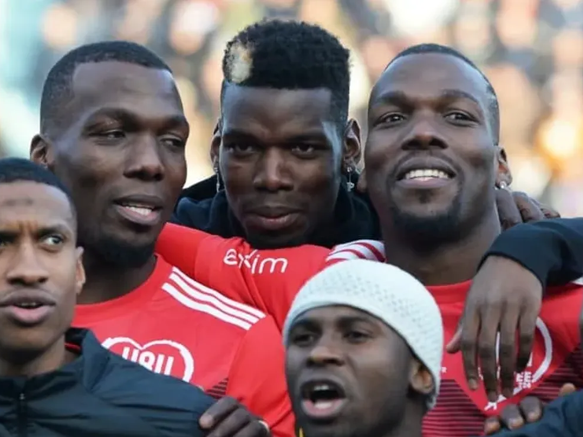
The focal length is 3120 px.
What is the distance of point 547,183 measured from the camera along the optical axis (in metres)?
17.0

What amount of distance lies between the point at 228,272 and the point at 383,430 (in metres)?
1.57

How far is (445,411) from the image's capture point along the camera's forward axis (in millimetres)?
7306

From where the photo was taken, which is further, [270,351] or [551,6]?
[551,6]

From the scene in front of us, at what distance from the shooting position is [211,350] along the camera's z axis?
734cm

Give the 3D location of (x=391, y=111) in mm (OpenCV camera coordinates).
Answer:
(261, -277, 8087)

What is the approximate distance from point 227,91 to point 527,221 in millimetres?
899

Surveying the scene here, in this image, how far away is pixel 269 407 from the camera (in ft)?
23.5

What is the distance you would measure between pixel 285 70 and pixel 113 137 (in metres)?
0.72

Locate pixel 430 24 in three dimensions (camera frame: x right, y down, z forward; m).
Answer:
(0.76, -1.06, 16.97)

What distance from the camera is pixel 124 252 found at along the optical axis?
25.6 feet

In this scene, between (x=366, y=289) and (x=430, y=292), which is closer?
(x=366, y=289)

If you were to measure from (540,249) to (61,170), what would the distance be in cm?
135

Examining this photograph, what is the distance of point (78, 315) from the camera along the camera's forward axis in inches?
302

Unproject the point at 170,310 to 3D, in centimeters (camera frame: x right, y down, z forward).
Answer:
(-30, 23, 767)

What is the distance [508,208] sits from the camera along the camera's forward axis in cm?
856

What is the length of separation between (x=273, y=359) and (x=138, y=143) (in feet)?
2.83

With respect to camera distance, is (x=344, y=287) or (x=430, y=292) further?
(x=430, y=292)

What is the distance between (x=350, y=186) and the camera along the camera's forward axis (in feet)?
29.4

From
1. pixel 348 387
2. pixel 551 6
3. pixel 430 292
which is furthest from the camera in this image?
pixel 551 6

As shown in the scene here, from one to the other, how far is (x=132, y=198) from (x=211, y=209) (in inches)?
44.4

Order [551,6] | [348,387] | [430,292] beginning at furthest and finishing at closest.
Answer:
[551,6], [430,292], [348,387]

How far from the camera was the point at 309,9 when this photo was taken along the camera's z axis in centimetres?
1628
